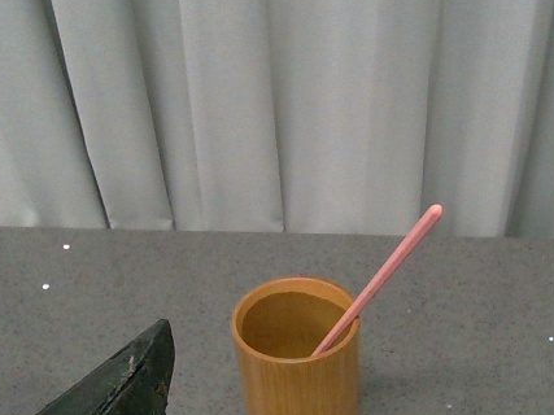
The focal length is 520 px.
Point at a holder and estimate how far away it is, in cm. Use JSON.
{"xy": [296, 383], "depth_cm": 30.1}
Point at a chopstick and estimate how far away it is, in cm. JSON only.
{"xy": [383, 275], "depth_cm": 30.0}
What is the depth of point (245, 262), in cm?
58.4
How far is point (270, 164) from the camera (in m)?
0.595
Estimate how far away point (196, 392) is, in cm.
42.8
